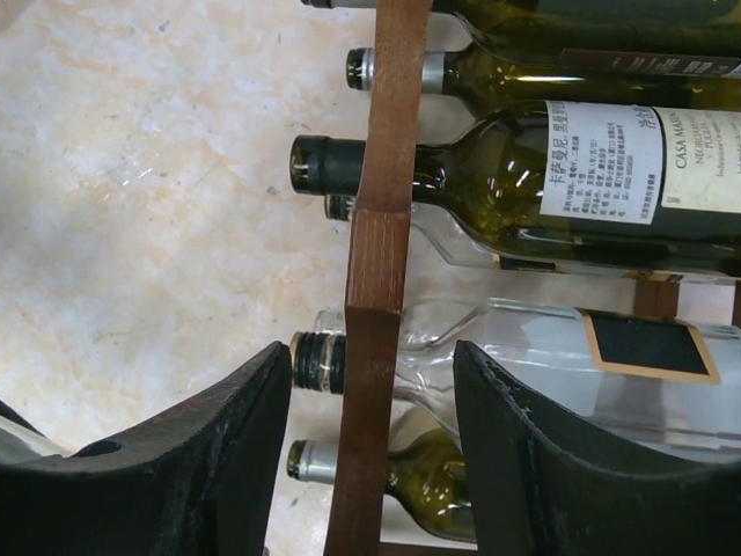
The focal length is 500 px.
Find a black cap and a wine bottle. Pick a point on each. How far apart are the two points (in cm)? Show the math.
Black cap: pixel (325, 159), depth ≈ 23.8 cm
Wine bottle: pixel (669, 381), depth ≈ 19.8 cm
Gap across the image ≈ 17.2 cm
Depth gap = 23.8 - 19.8 = 4.0 cm
Total distance = sqrt(gap across the image^2 + depth gap^2) = sqrt(17.2^2 + 4.0^2) = 17.7 cm
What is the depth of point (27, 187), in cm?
39.0
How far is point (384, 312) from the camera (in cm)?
13.4
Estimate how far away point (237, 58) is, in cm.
39.0
